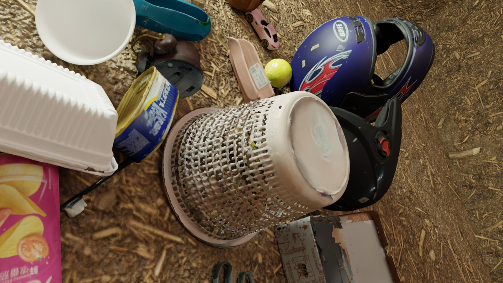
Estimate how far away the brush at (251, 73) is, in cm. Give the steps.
Opposite edges: (237, 38), (260, 99)
Real span parallel to the image plane: about 13.2 cm
Span in pixels = sqrt((260 - 237)^2 + (99 - 38)^2) = 65 px
Focal length: about 360 px
Distance = focal length * real span / span in pixels = 360 * 13.2 / 65 = 73.1 cm
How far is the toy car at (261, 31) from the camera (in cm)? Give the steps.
Opposite edges: (252, 10), (276, 49)
Real span parallel to the image plane: about 11.5 cm
Span in pixels = sqrt((276 - 252)^2 + (49 - 10)^2) = 46 px
Distance = focal length * real span / span in pixels = 360 * 11.5 / 46 = 90.0 cm
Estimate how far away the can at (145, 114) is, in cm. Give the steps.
Opposite edges: (168, 81), (120, 152)
Real span parallel to the image plane: about 11.2 cm
Span in pixels = sqrt((168 - 120)^2 + (152 - 81)^2) = 86 px
Distance = focal length * real span / span in pixels = 360 * 11.2 / 86 = 46.9 cm
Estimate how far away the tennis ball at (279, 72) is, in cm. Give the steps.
Opposite edges: (278, 58), (278, 87)
Real span parallel to the image plane: about 6.8 cm
Span in pixels = 87 - 58 = 29 px
Distance = focal length * real span / span in pixels = 360 * 6.8 / 29 = 84.4 cm
